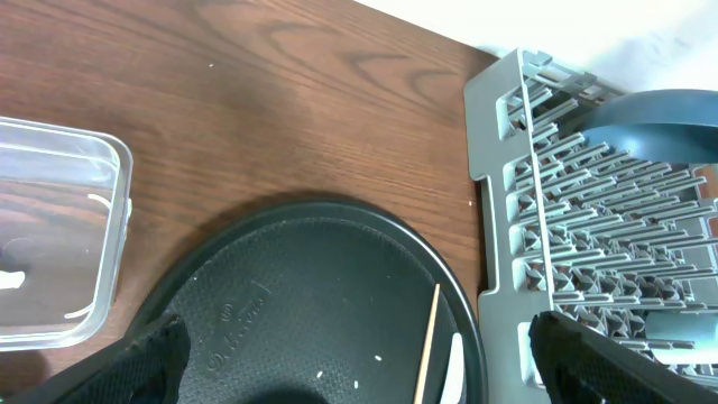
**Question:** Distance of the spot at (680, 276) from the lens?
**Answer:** 0.615 metres

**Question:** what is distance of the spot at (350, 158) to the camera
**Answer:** 0.432 metres

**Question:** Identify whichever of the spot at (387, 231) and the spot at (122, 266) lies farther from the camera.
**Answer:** the spot at (387, 231)

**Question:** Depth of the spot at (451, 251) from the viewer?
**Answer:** 0.457 metres

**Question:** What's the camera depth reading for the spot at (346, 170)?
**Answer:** 0.424 metres

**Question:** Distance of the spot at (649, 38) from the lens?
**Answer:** 0.565 metres

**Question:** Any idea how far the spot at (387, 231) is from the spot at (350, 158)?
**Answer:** 0.096 metres

